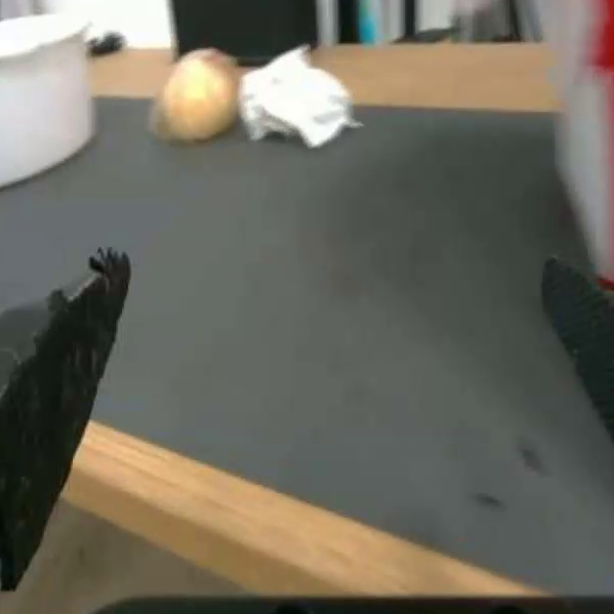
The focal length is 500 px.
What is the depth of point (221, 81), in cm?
50.8
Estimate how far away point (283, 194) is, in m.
0.404
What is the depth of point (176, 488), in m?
0.215
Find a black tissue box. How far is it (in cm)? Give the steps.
Pixel: (254, 16)
Opposite edges: (174, 26), (316, 9)
Apparent size = √((316 − 174)² + (26 − 9)²) = 143 px
Physical size ≈ 21.5 cm
Distance from the camera = focal length × physical size / apparent size = 500 × 21.5 / 143 = 75.2 cm
